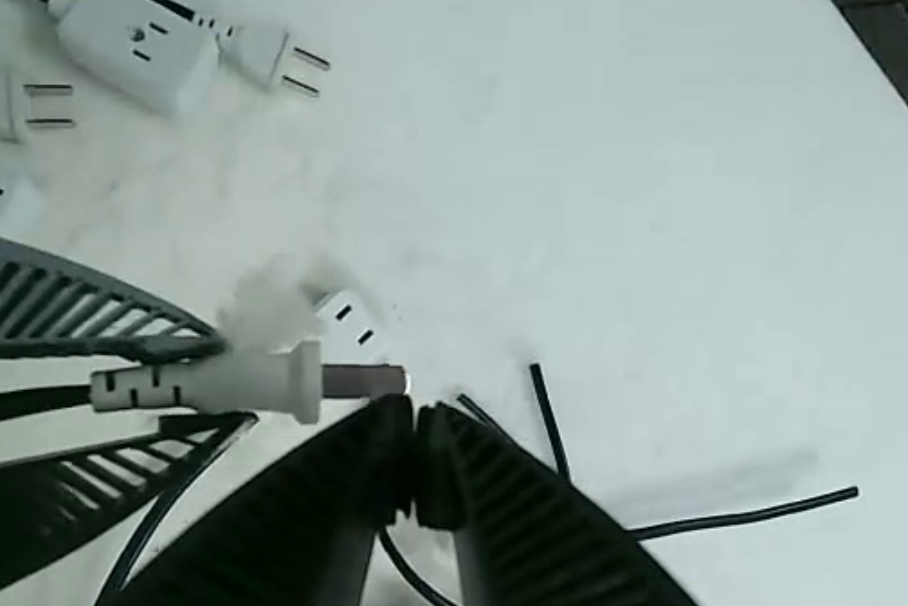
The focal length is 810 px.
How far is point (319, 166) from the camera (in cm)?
32.2
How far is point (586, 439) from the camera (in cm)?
34.3
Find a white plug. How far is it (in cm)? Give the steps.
Position in the image: (136, 45)
Edge pixels: (109, 84), (151, 2)
Size in the image = √((151 − 109)² + (84 − 2)²) = 92 px
Real size ≈ 3.3 cm
Distance = focal length × real size ÷ size in the image = 810 × 3.3 ÷ 92 = 29.1 cm
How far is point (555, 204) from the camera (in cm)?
35.1
